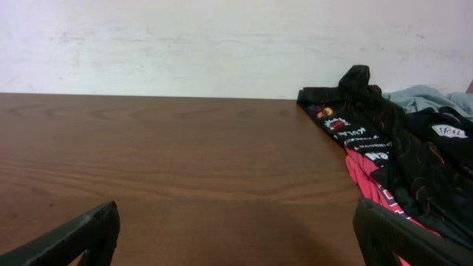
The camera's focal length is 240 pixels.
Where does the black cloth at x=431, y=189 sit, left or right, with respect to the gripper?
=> right
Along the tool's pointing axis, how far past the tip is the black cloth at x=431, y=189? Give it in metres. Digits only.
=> 0.158
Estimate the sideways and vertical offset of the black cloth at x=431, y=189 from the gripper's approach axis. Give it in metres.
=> 0.233 to the right, then 0.108 down
